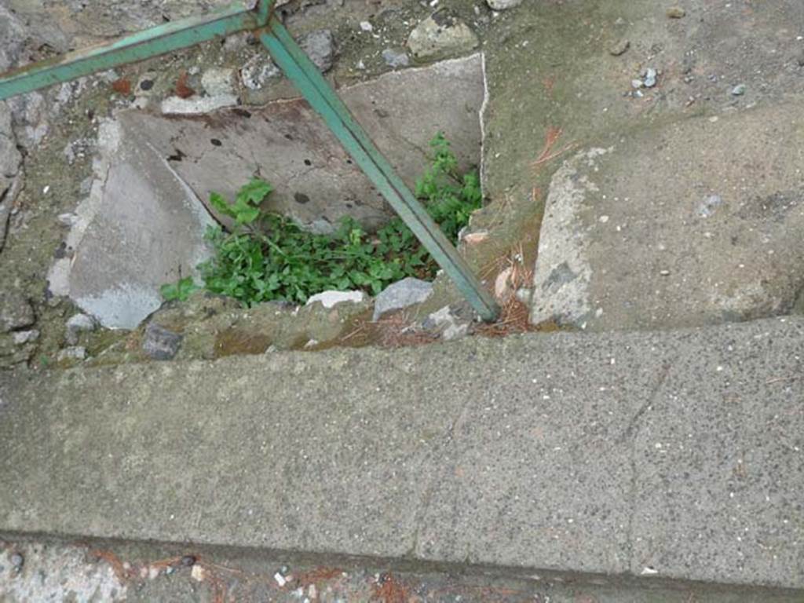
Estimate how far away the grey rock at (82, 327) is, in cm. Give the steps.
Edges: (66, 341), (94, 319)
Real size ≈ 11.3 cm
Size in pixels = √((94 - 66)² + (341 - 319)²) = 36 px
Focal length ≈ 800 px
Distance = focal length · real size / size in pixels = 800 · 11.3 / 36 = 251.1 cm
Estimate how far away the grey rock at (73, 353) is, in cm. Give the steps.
Edges: (57, 355), (87, 353)
Real size ≈ 9.4 cm
Size in pixels = √((87 - 57)² + (355 - 353)²) = 30 px
Distance = focal length · real size / size in pixels = 800 · 9.4 / 30 = 250.7 cm
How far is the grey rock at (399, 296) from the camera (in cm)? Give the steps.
Edges: (374, 306), (432, 283)
Real size ≈ 16.6 cm
Size in pixels = √((432 - 374)² + (306 - 283)²) = 62 px
Distance = focal length · real size / size in pixels = 800 · 16.6 / 62 = 214.2 cm
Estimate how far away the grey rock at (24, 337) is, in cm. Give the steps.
Edges: (13, 339), (38, 335)
Real size ≈ 8.2 cm
Size in pixels = √((38 - 13)² + (339 - 335)²) = 25 px
Distance = focal length · real size / size in pixels = 800 · 8.2 / 25 = 262.4 cm
